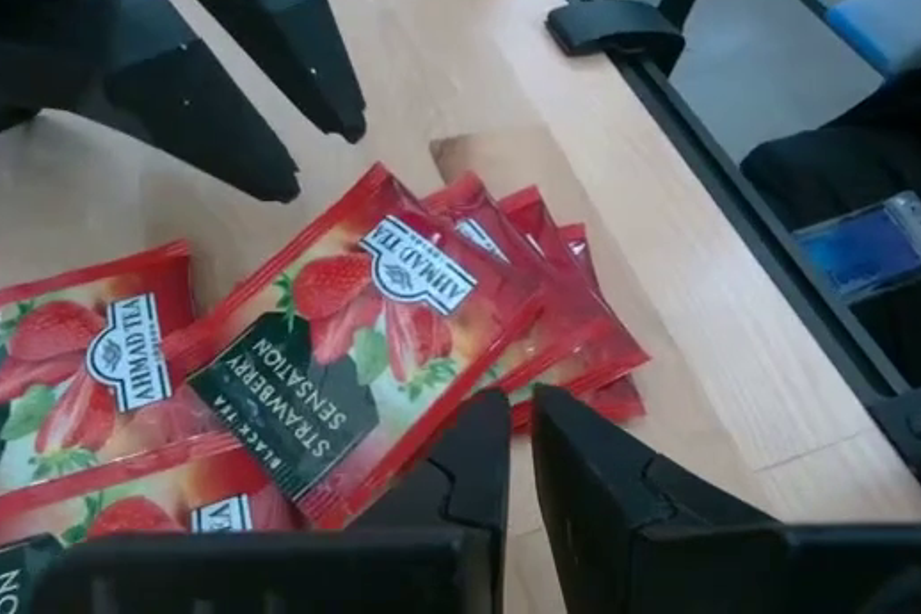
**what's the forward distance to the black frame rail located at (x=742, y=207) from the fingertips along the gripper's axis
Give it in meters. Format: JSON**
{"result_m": 0.110}

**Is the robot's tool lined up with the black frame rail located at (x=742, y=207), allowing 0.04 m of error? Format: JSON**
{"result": false}

